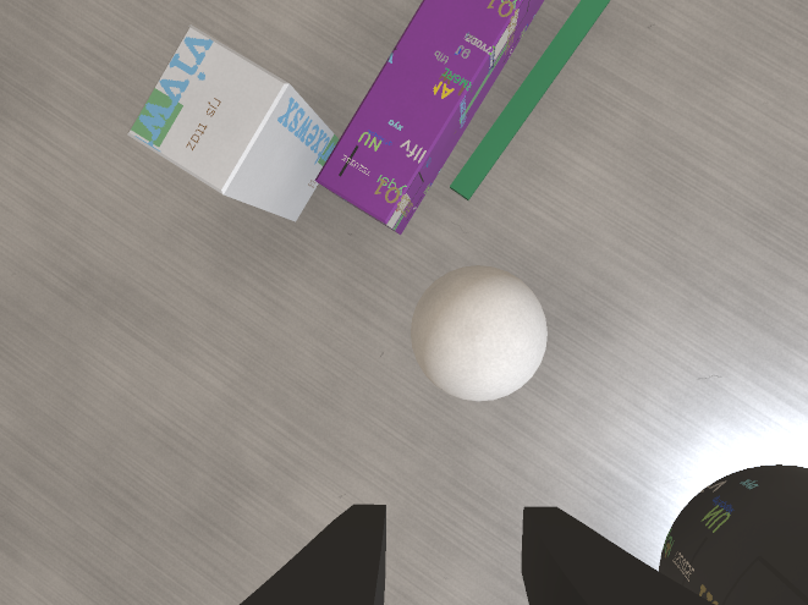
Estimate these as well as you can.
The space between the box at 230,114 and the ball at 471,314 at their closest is 5 cm.
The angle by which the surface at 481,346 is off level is 8 deg.
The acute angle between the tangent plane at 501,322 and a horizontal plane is 22 deg.
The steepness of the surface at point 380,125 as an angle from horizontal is 0 deg.
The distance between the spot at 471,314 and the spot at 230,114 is 9 cm.
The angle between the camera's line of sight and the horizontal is 84 deg.
